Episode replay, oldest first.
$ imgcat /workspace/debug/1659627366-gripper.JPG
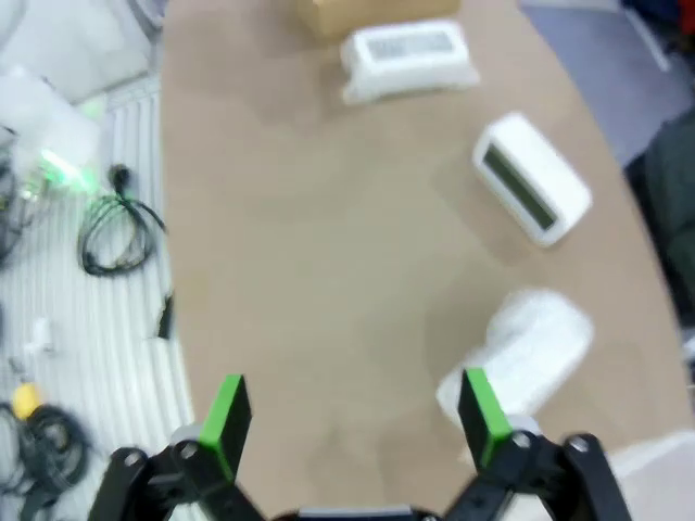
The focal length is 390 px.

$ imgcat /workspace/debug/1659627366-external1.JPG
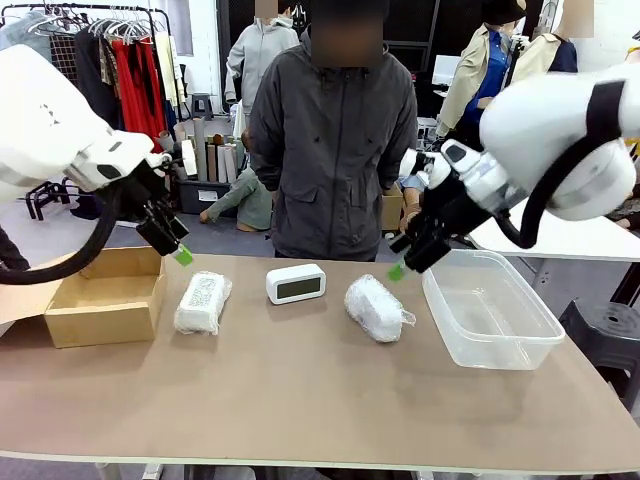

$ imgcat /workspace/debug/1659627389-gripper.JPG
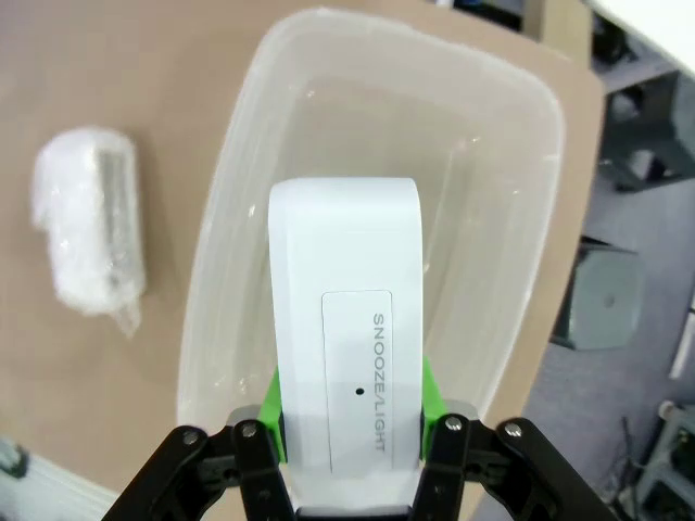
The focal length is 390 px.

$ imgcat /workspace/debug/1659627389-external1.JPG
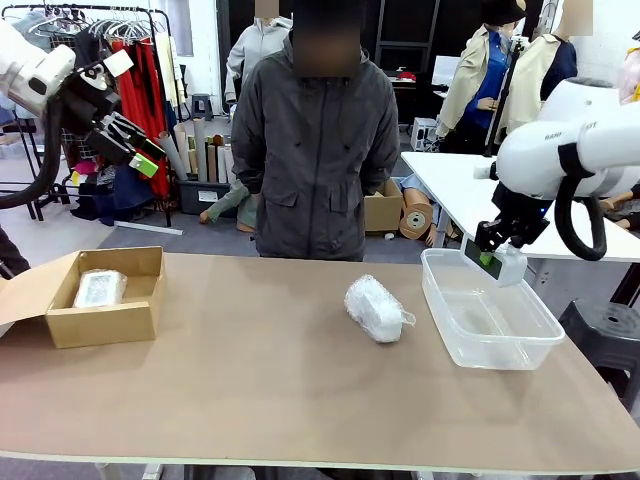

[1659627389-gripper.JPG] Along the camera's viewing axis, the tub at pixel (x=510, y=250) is 25 cm out.
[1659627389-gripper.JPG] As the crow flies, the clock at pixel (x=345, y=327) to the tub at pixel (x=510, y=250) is 19 cm.
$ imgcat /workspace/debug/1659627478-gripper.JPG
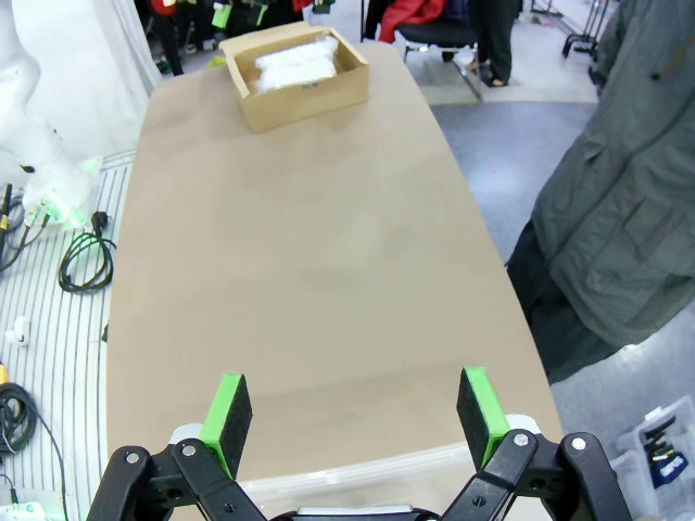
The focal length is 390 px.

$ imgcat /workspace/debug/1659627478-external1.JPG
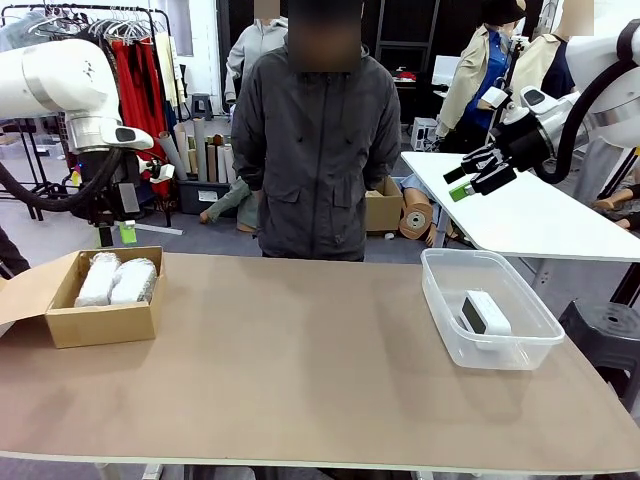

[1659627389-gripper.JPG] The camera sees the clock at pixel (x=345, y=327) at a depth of 11 cm.
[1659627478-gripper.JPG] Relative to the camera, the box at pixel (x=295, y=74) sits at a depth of 72 cm.
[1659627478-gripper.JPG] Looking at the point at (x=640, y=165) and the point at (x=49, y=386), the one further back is the point at (x=49, y=386).
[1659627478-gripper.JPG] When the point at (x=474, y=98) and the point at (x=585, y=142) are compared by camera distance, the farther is the point at (x=474, y=98).
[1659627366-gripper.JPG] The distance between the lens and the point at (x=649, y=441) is 35 cm.
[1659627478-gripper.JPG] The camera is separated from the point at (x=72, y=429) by 56 cm.
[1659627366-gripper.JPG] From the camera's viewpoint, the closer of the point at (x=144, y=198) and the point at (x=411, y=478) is the point at (x=411, y=478).
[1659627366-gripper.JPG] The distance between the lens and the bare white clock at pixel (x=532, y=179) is 37 cm.
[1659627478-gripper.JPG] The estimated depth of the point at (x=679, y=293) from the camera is 45 cm.
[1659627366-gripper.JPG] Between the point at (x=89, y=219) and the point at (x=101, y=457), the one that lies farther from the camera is the point at (x=89, y=219).
